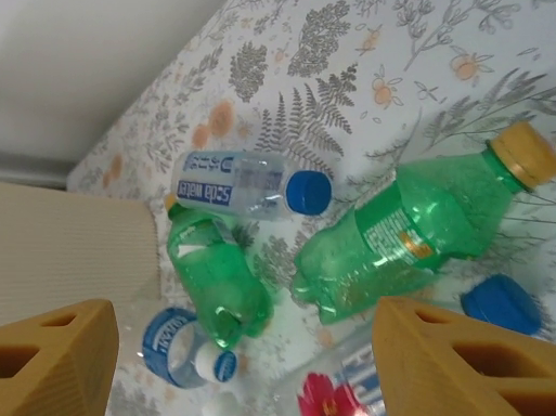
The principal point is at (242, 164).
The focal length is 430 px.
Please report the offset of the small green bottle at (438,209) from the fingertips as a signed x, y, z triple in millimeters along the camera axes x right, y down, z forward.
95, -12, 115
